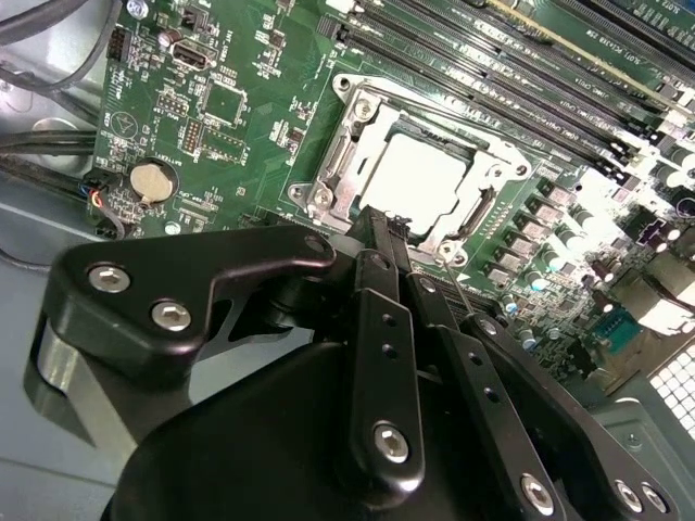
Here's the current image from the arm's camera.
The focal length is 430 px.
How far off is the spot at pixel column 311, row 418 from the cpu cover seen at column 491, row 173?
16.3 cm or so.

Estimate the distance between the camera and the cpu cover seen at column 491, row 173.
20.0 cm.

Tell me the distance between the camera and the spot at pixel column 397, row 178.
20.1 cm, roughly.

How much distance separates the camera from the spot at pixel column 316, row 51?
Depth: 17.9 cm.

Judging by depth only, is the spot at pixel column 311, row 418 nearer to the viewer than the spot at pixel column 561, row 265?
yes

distance from camera to the spot at pixel column 680, row 415?
I'd estimate 20.9 cm.

I want to know how far the spot at pixel column 397, row 178 is from the spot at pixel column 680, row 415.
Roughly 18.2 cm in a straight line.

Taking 10 cm as the threshold, is the spot at pixel column 262, row 181 beyond it from the camera?
yes

